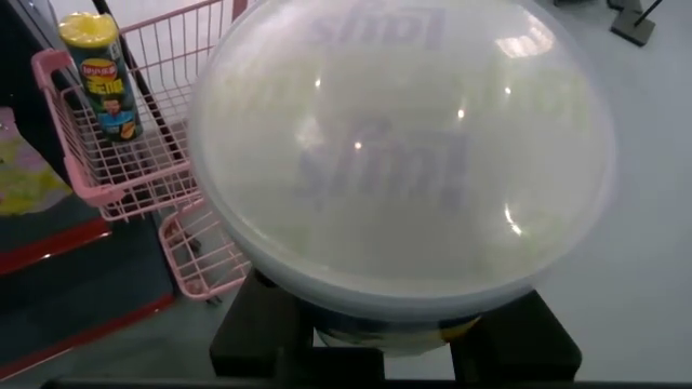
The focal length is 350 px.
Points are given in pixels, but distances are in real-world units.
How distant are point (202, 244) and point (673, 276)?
5.586 feet

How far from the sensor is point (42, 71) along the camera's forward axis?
560 mm

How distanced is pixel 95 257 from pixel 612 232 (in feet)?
5.85

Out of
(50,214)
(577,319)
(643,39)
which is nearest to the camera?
(50,214)

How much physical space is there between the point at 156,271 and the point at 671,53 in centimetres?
292.3

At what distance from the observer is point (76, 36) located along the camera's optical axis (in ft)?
1.58

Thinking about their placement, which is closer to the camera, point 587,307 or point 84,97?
point 84,97

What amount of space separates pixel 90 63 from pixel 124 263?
680mm

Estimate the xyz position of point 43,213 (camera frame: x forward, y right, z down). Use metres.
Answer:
(0.656, -0.552, 0.030)

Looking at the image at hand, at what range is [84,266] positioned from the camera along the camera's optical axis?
3.242 feet

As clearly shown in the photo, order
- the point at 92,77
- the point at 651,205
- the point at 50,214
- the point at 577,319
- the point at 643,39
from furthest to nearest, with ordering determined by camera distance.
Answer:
the point at 643,39, the point at 651,205, the point at 577,319, the point at 50,214, the point at 92,77

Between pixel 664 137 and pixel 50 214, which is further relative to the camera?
pixel 664 137

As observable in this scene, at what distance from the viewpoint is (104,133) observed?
0.62m

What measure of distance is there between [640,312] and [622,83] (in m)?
1.30

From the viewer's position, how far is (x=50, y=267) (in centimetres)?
97.4

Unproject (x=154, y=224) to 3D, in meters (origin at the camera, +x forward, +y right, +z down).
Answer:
(1.068, -0.570, 0.082)

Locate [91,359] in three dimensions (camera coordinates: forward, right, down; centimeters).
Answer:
(98.9, -70.0, 44.8)

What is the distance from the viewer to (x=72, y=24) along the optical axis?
0.49 meters

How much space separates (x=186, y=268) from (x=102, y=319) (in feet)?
0.77

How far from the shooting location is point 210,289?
1.02 m

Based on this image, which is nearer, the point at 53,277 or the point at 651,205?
the point at 53,277

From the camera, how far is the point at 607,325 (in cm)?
121.5

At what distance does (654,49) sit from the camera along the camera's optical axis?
213.3 centimetres
